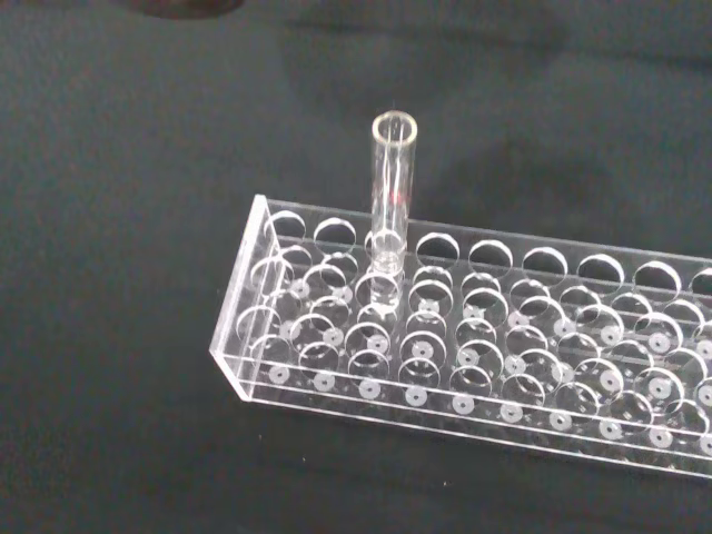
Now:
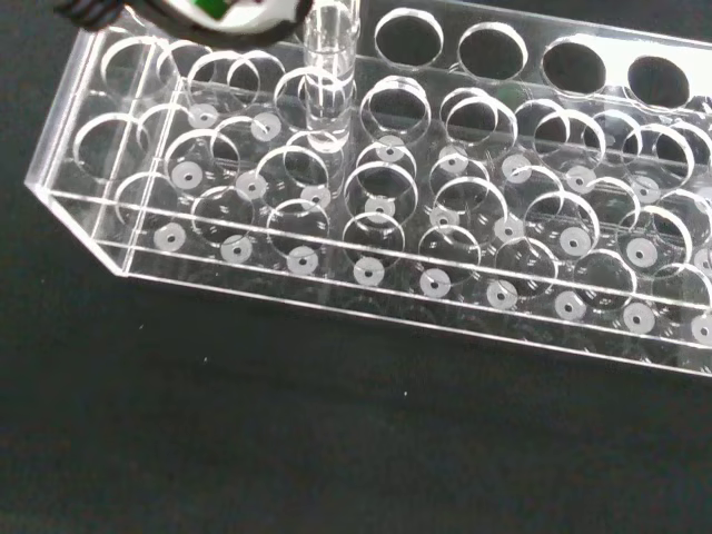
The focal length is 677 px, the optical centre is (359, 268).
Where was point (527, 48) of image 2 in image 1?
[513, 256]
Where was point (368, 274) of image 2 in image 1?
[416, 397]
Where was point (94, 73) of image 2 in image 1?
[246, 280]
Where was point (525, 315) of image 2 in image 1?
[527, 428]
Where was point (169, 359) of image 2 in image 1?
[279, 460]
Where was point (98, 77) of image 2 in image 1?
[248, 281]
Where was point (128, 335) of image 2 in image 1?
[251, 442]
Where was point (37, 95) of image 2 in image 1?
[187, 274]
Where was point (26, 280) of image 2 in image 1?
[182, 404]
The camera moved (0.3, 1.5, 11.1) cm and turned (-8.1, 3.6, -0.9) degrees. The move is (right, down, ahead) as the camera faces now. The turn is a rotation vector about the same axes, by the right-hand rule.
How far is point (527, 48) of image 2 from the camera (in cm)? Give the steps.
Match in image 1: (513, 256)
Lens distortion: small
With the camera's turn undone = (513, 256) rotated by (8.1, -3.6, 0.9) degrees = (471, 162)
Disparity in y = 162 - 48 = 114 px
Pixels from centre = 162 - 268 = -106 px
Depth = (focal length * move down - pixels from centre * move ahead) / disparity = (677 * 1.5 - (-106) * 11.1) / 114 = (1015.5 - (-1176.6)) / 114 = 2192.1 / 114 = 19.2 cm
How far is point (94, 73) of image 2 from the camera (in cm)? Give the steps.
Match in image 1: (246, 280)
Lens distortion: small
With the camera's turn undone = (246, 280) rotated by (8.1, -3.6, 0.9) degrees = (201, 181)
Disparity in y = 181 - 73 = 108 px
Pixels from centre = 181 - 268 = -87 px
Depth = (focal length * move down - pixels from centre * move ahead) / disparity = (677 * 1.5 - (-87) * 11.1) / 108 = (1015.5 - (-965.7)) / 108 = 1981.2 / 108 = 18.3 cm
